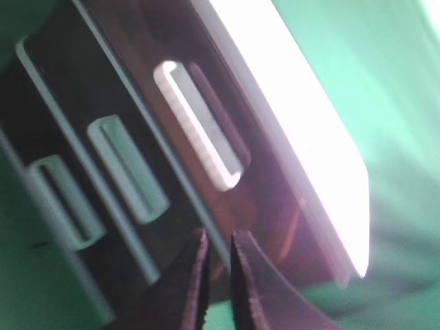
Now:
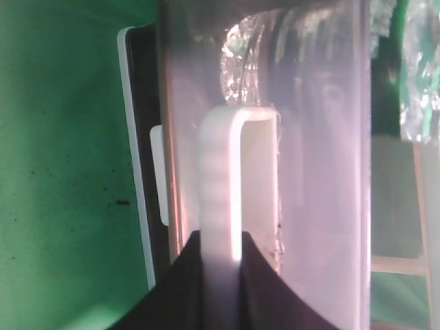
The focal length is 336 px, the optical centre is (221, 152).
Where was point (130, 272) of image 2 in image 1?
[77, 301]
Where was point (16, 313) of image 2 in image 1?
out of view
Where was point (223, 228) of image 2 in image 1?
moved
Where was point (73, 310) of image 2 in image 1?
out of view
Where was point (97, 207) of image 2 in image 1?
[12, 259]
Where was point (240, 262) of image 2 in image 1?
moved
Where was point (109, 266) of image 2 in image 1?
[49, 305]
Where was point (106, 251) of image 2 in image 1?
[39, 294]
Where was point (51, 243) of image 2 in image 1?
out of view
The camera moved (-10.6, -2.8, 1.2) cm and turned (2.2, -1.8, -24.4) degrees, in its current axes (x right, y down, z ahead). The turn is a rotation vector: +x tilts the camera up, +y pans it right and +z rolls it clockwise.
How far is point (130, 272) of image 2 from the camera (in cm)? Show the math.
Same point in image 1: (77, 301)
Lens distortion: small
Corrected for the turn = (77, 301) rotated by (-2.2, 1.8, 24.4) degrees = (36, 243)
Shift in x = 36 − 130 = -94 px
Pixels from centre = 36 − 221 = -185 px
Depth = (focal length × move right − pixels from centre × move ahead) / shift = (336 × (-10.6) − (-185) × 1.2) / (-94) = (-3561.6 − (-222)) / (-94) = -3339.6 / (-94) = 35.5 cm
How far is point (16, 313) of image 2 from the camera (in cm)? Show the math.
Same point in image 1: out of view, so can't triangulate
Depth by eye ≈ 25.9 cm
